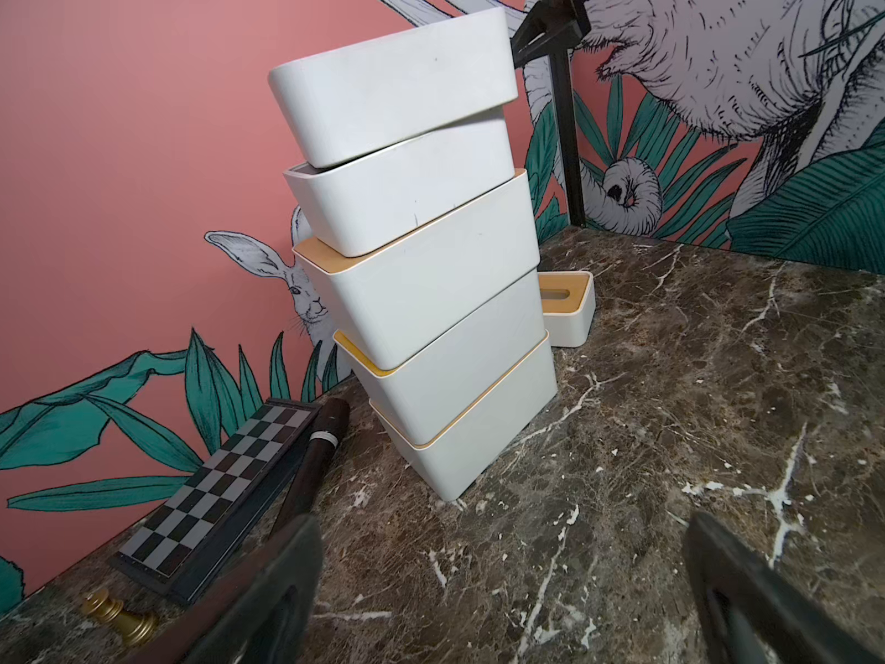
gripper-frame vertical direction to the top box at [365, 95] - up
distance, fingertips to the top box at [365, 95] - 264 millimetres
